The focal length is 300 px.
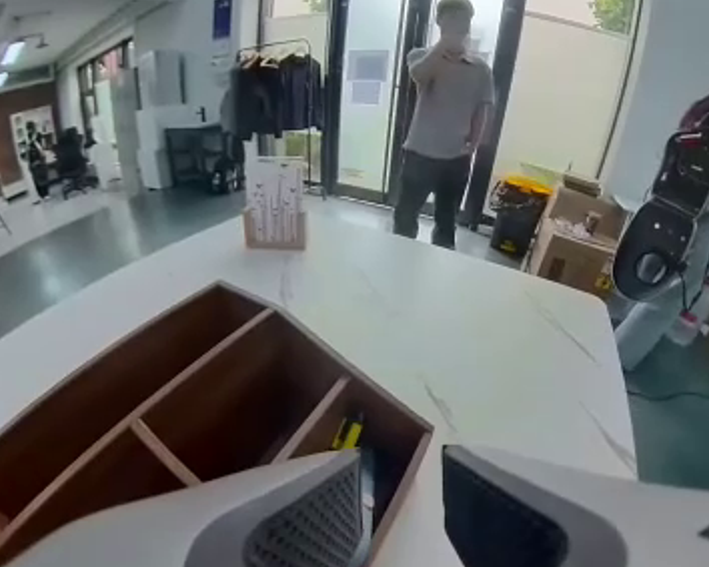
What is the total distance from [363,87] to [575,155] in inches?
80.13

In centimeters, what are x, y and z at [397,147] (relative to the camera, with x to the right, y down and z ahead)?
(38.7, -130.7, 276.0)

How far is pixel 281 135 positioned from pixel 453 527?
123.95 inches

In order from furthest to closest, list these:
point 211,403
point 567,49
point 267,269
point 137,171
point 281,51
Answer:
point 137,171
point 281,51
point 567,49
point 267,269
point 211,403

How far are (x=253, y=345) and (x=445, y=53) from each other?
1.706 metres

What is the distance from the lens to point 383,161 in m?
2.951

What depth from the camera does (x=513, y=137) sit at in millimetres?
2280

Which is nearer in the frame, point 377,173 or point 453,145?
point 453,145

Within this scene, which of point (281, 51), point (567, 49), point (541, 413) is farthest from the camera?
point (281, 51)

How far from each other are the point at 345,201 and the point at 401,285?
2959 millimetres

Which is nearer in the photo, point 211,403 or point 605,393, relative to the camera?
point 211,403

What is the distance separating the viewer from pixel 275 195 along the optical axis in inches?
19.12

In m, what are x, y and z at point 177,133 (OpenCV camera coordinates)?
(-2.039, -1.708, 3.113)

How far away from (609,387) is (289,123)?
3045 mm

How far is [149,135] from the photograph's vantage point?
3.148m

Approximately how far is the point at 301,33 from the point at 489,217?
2702mm

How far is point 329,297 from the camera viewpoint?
1.294ft

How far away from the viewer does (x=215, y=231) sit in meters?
0.557

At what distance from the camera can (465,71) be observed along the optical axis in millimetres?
1309

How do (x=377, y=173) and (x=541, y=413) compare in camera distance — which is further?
(x=377, y=173)

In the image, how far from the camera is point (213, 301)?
198 millimetres

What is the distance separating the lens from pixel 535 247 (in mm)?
2042

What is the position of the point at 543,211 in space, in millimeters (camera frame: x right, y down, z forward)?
(1497, -603, 2125)
